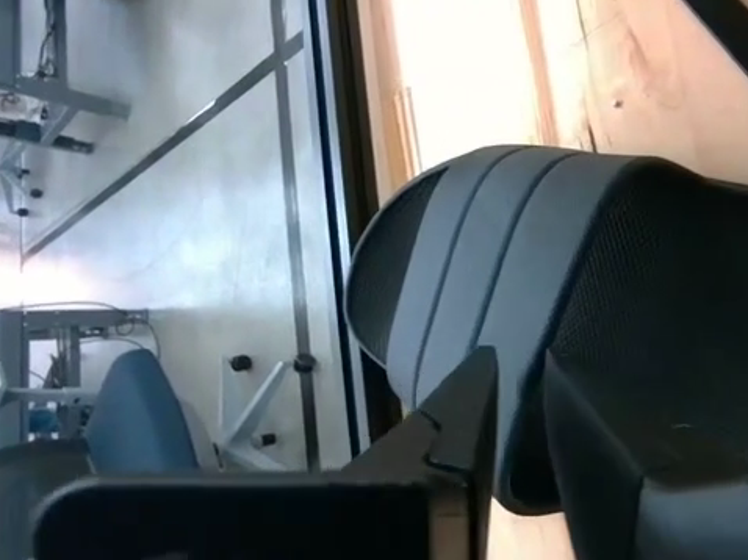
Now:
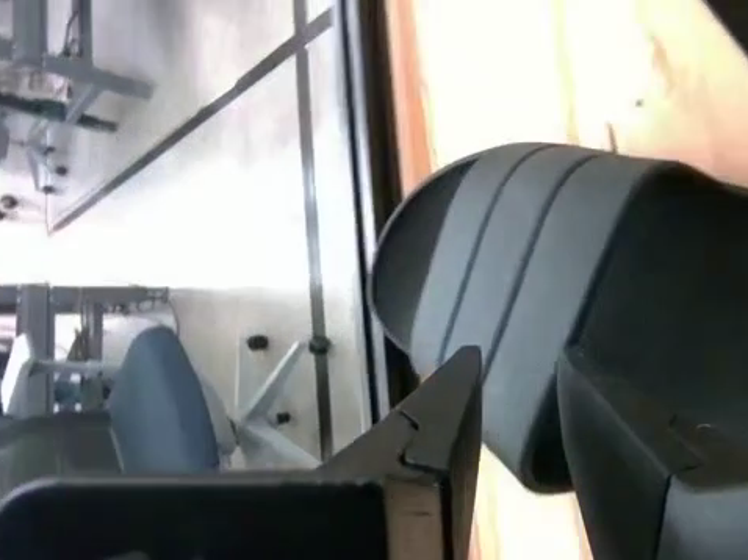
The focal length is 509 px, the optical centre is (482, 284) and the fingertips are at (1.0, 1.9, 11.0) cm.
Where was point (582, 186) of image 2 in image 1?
[557, 186]
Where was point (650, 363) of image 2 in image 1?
[631, 370]
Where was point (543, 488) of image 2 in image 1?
[521, 507]
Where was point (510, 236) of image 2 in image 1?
[483, 242]
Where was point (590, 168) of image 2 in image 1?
[565, 167]
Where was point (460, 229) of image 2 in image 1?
[434, 237]
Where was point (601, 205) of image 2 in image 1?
[576, 205]
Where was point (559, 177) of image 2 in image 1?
[533, 179]
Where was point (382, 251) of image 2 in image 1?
[357, 264]
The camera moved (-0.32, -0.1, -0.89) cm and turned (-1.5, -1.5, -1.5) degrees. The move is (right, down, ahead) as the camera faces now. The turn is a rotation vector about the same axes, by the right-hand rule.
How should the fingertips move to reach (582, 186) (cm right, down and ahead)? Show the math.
Same point in image 1: (557, 186)
Lens distortion: small
With the camera's turn undone = (557, 186) rotated by (1.5, 1.5, 1.5) degrees = (574, 174)
Parallax in y = 174 − 186 = -12 px
Pixels from centre = 174 − 284 = -110 px
Depth = (focal length × move down − pixels from centre × move ahead) ÷ parallax = (509 × (-0.1) − (-110) × (-0.89)) ÷ (-12) = (-50.9 − 97.9) ÷ (-12) = -148.8 ÷ (-12) = 12.4 cm
Right of the camera = (x − centre x) × depth ÷ focal length = (582 − 482) × 12.4 ÷ 509 = 2.4 cm
Down from the camera = (y − centre y) × depth ÷ focal length = (186 − 284) × 12.4 ÷ 509 = -2.4 cm
Offset = (right, down, depth) − fingertips = (2.4, -2.4, 12.4) − (1.0, 1.9, 11.0) = (1.4, -4.3, 1.4) cm
Between the fingers? no
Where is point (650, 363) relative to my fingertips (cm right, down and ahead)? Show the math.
Same point in image 1: (631, 370)
Lens distortion: small
With the camera's turn undone = (631, 370) rotated by (1.5, 1.5, 1.5) degrees = (643, 361)
Parallax in x = 643 − 650 = -7 px, too small to triangulate
Depth ≈ 13.0 cm
Right of the camera = (x − centre x) × depth ÷ focal length = (650 − 482) × 13.0 ÷ 509 = 4.3 cm
Down from the camera = (y − centre y) × depth ÷ focal length = (363 − 284) × 13.0 ÷ 509 = 2.0 cm
Offset = (right, down, depth) − fingertips = (4.3, 2.0, 13.0) − (1.0, 1.9, 11.0) = (3.3, 0.1, 2.0) cm
Between the fingers? no
